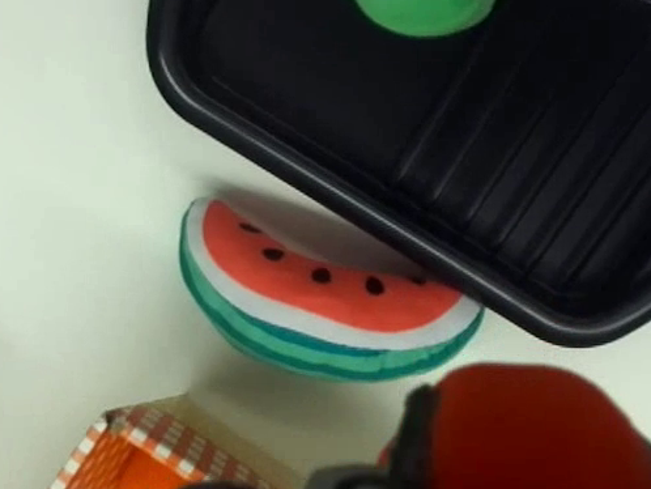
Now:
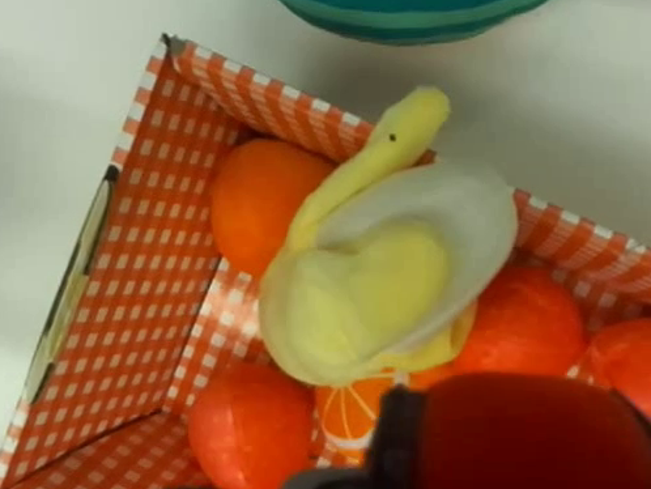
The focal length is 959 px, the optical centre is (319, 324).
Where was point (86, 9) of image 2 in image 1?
[24, 254]
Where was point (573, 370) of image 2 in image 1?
out of view
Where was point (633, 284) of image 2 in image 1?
out of view
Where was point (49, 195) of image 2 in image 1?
out of view
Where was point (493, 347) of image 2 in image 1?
out of view
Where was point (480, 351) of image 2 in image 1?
out of view
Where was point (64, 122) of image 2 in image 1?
out of view
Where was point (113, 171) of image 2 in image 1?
out of view
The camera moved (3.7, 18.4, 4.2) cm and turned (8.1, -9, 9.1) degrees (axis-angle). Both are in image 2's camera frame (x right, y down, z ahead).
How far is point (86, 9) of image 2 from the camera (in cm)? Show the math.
Match in image 1: (24, 254)
Lens distortion: small
Corrected for the turn = (24, 254) rotated by (-8.1, 9, -9.1) degrees = (185, 424)
Parallax in y = 424 − 9 = 415 px
Pixels from centre = 424 − 324 = 100 px
Depth = (focal length × move down − pixels from centre × move ahead) / parallax = (959 × 18.4 − 100 × 4.2) / 415 = (17645.6 − 420) / 415 = 17225.6 / 415 = 41.5 cm
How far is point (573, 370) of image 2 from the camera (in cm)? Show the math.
Match in image 1: out of view, so can't triangulate
Depth ≈ 35.3 cm
